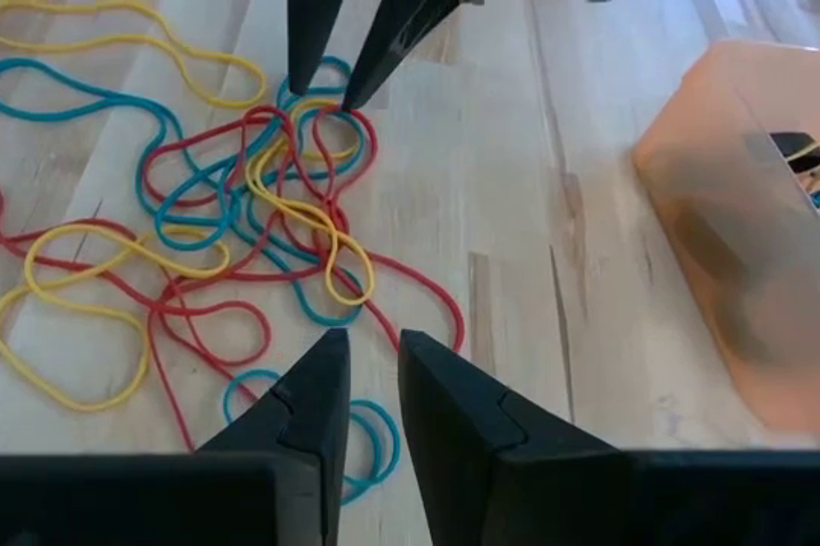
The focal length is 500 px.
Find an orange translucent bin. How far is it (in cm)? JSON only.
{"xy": [741, 220], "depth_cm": 21.8}
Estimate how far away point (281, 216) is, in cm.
22.2
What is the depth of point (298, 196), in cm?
23.1
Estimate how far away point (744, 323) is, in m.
0.218
